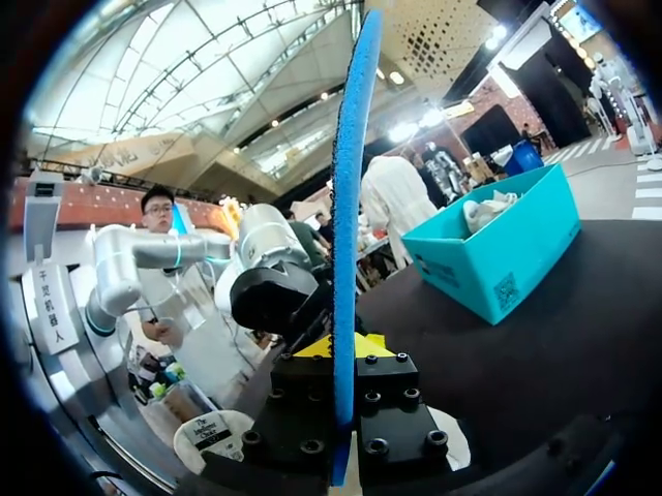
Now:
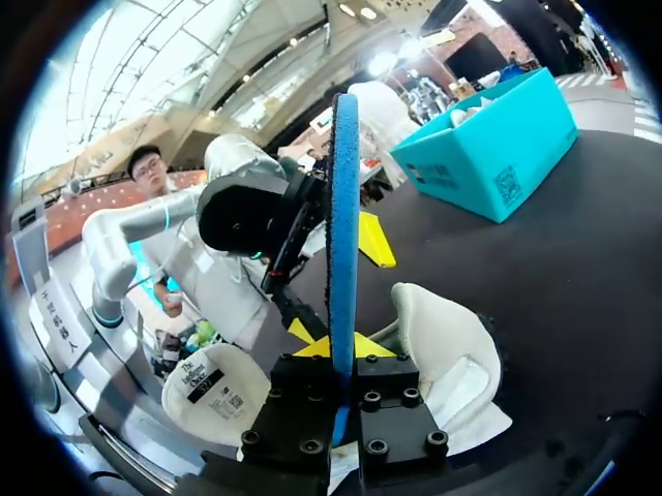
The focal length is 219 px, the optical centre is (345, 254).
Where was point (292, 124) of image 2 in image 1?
[309, 180]
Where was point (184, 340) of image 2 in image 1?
[164, 365]
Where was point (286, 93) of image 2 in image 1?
[308, 147]
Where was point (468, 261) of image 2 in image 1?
[458, 361]
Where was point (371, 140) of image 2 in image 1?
[386, 211]
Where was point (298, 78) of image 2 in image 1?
[323, 134]
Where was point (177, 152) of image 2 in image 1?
[196, 179]
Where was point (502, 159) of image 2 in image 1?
[504, 267]
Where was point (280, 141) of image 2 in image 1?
[296, 194]
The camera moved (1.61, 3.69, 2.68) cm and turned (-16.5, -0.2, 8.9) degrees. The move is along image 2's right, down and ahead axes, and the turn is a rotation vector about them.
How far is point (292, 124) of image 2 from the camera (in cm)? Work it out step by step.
Same point in image 1: (309, 180)
Lens distortion: too large to triangulate
Estimated depth ≈ 612.6 cm
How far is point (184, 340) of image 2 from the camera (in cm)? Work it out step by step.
Same point in image 1: (164, 365)
Lens distortion: too large to triangulate
Estimated depth ≈ 158.1 cm
